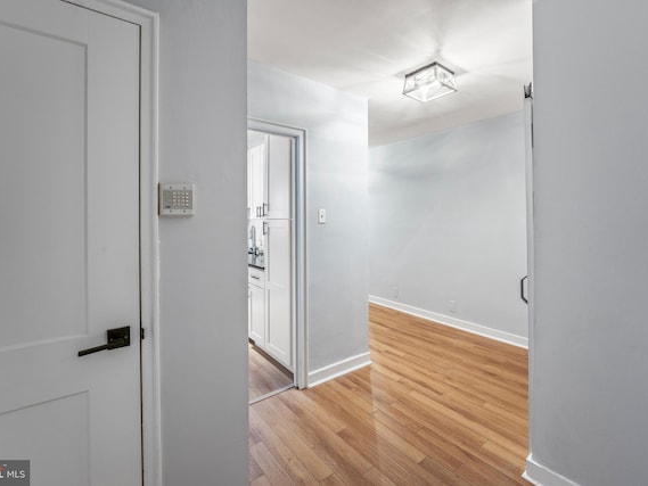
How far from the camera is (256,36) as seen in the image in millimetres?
1923

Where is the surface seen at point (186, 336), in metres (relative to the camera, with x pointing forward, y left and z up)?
(1.17, 0.53, -0.36)

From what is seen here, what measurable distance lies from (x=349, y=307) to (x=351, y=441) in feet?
3.73

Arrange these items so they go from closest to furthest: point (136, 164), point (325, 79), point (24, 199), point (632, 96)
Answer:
point (24, 199), point (136, 164), point (632, 96), point (325, 79)

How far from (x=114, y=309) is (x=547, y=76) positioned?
6.94 ft

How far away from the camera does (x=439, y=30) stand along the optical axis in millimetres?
1886

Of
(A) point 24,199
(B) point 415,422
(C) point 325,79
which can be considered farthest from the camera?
(C) point 325,79

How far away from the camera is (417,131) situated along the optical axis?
13.4 feet

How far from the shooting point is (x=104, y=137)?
983 mm

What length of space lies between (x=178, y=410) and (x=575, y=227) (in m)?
1.87

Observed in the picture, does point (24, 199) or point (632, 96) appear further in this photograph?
point (632, 96)

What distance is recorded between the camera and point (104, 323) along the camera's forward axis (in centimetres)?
100

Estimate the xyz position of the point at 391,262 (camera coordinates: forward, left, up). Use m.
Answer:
(4.80, -1.03, -0.30)

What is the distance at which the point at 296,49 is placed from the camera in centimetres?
207

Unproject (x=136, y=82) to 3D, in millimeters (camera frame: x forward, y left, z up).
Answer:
(1037, 645, 550)

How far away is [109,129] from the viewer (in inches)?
39.1

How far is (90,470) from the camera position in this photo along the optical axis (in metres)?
0.99

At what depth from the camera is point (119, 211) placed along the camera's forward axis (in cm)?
102

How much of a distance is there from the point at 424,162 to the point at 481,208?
1.03m

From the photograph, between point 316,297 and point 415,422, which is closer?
point 415,422

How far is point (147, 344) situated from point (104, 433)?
302 mm

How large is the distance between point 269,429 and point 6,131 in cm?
200

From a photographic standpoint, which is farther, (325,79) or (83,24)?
(325,79)
